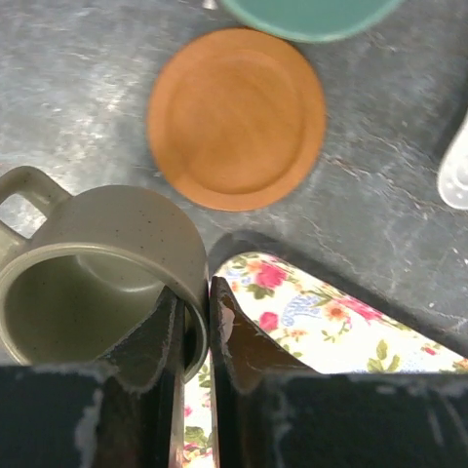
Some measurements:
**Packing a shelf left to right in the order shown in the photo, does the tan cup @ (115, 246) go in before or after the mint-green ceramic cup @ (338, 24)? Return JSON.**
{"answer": "before"}

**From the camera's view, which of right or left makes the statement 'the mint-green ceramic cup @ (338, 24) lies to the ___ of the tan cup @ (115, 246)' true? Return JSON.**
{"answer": "right"}

